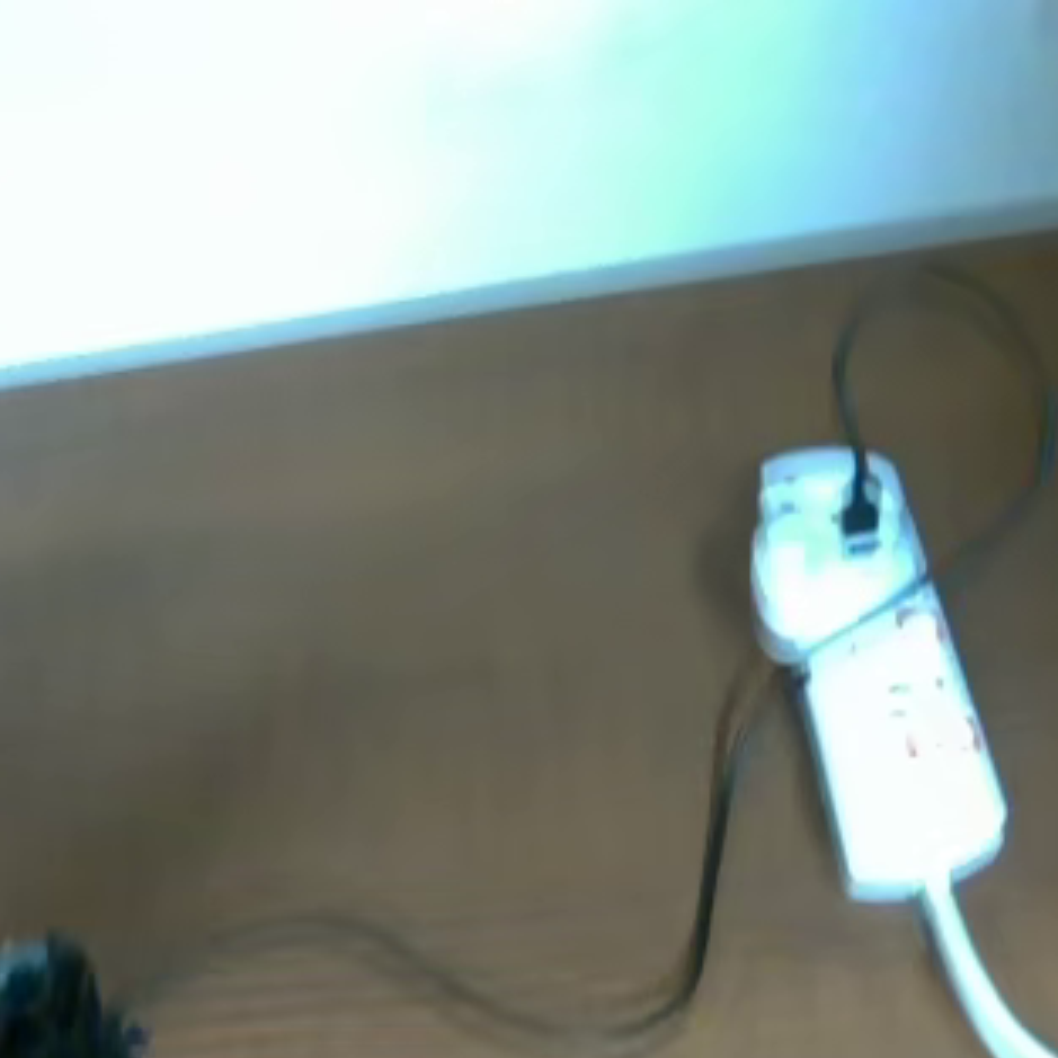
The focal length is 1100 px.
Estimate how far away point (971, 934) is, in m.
0.43
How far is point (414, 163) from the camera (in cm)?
59.7
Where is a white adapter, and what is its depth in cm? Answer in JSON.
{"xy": [850, 610], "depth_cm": 46.7}
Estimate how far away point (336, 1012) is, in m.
0.43
